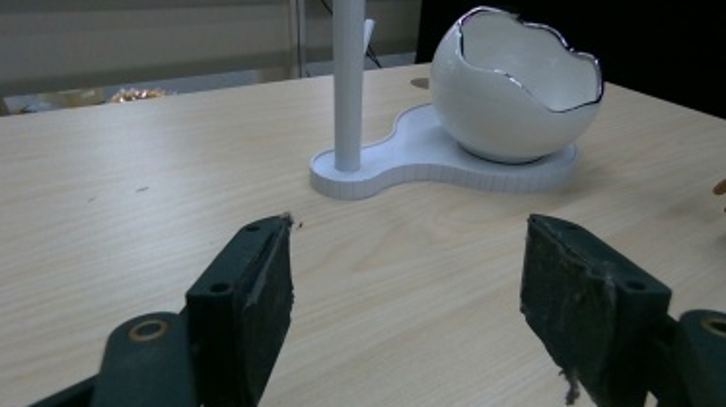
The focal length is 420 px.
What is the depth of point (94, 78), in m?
1.367
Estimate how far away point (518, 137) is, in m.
0.308
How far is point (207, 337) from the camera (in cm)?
6.8
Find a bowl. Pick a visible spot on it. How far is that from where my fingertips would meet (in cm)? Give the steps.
Where the fingertips would meet: at (411, 242), depth ≈ 11.4 cm
Bowl: at (516, 88), depth ≈ 28.5 cm
Forward = object depth - fingertip depth = 28.5 - 11.4 = 17.1 cm
Right of the fingertips ≈ 8.6 cm
Down from the fingertips ≈ -9.3 cm
Total distance = √(forward² + right² + down²) = √(17.1² + 8.6² + (-9.3)²) = 21.3 cm
